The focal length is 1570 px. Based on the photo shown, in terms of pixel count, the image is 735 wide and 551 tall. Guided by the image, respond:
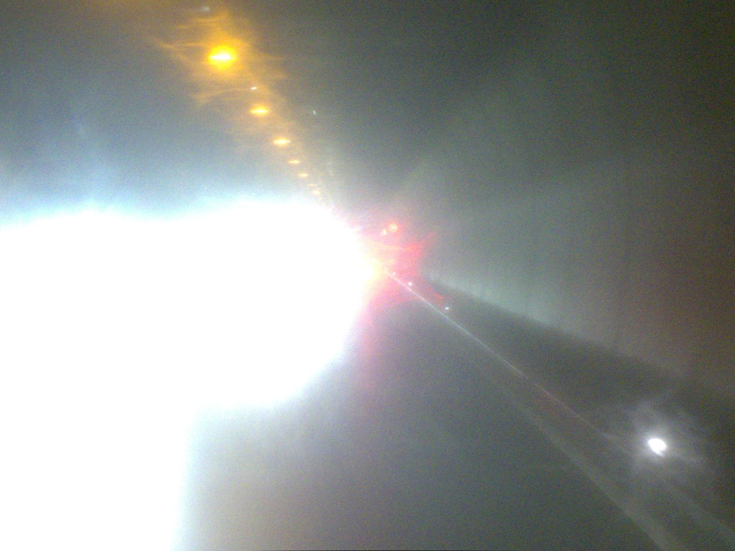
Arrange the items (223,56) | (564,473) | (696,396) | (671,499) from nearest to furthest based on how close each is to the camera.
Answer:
(671,499), (564,473), (696,396), (223,56)

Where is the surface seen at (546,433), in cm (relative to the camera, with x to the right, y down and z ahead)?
(144, 126, 1263)

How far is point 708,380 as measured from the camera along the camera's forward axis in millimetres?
14519

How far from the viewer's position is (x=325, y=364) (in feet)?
101

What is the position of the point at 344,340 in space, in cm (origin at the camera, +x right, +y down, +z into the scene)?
(-45, 127, 3096)

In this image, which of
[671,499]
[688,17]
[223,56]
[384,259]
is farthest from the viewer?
[384,259]

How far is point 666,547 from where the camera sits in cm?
802

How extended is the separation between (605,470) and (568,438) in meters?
1.99

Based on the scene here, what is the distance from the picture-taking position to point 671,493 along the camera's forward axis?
28.8ft

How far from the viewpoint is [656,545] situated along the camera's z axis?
26.7 feet

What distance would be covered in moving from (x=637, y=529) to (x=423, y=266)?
22292 millimetres

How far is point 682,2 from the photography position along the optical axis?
15.2 meters

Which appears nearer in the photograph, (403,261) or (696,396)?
(696,396)

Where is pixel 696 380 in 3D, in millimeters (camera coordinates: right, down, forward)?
(3123, 990, 14914)

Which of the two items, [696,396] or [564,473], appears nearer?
[564,473]

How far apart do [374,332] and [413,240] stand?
6.47ft

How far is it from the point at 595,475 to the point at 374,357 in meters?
20.5

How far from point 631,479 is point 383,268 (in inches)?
828

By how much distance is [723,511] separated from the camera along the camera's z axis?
8382 millimetres

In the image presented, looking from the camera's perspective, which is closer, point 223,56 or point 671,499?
point 671,499

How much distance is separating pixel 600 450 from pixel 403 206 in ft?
64.2

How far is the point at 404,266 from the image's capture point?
102ft

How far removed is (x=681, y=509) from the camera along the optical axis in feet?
28.8
